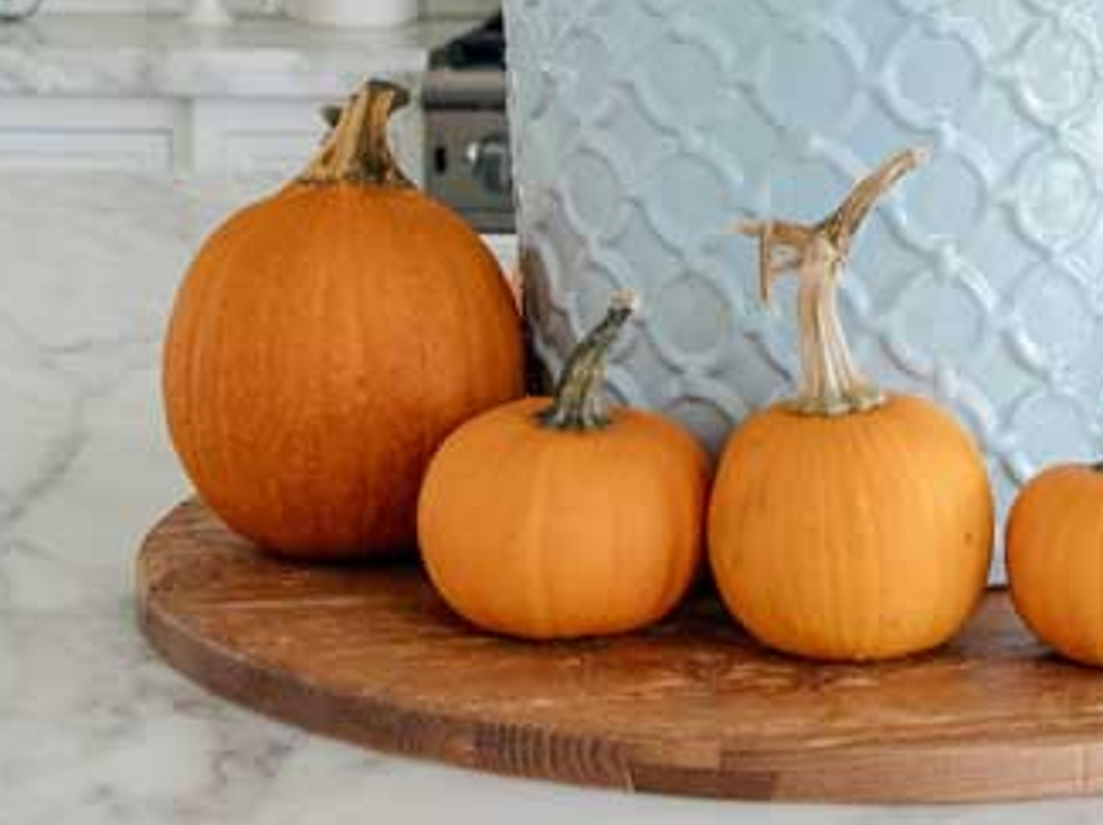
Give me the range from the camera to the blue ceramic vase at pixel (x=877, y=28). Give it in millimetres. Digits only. 1264
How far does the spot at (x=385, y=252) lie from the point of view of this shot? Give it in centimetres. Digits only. 129.1
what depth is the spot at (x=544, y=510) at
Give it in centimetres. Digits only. 121.2
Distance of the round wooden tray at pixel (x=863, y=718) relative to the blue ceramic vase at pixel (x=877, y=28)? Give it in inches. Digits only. 8.0
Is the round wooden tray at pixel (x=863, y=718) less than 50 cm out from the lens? No.
